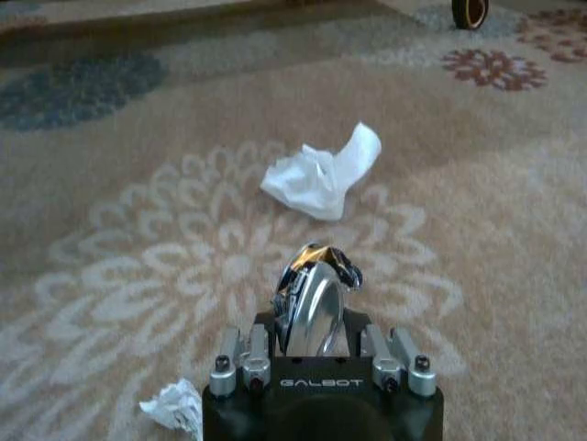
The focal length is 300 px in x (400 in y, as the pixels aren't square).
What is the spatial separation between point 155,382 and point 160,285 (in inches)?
3.35

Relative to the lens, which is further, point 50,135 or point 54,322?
point 50,135

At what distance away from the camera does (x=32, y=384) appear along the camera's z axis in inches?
9.72

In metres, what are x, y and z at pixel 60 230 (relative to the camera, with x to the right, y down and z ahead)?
(-0.294, 0.005, 0.366)

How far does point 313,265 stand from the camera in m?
0.198

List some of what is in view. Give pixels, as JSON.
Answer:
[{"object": "shiny wrapper", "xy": [347, 269]}]

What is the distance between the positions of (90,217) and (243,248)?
8.34 inches

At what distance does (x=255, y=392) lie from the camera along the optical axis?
0.120m

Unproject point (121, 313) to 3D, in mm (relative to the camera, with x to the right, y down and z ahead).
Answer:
(-171, 64, 287)

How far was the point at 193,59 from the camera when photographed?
29.88 inches

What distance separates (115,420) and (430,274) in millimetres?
299

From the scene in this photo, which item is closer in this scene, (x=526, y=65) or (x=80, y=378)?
(x=80, y=378)

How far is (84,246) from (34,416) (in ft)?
0.508

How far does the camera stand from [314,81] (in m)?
0.638

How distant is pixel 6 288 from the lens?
1.025 ft

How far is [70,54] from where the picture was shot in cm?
81.7

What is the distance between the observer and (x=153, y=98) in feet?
2.005
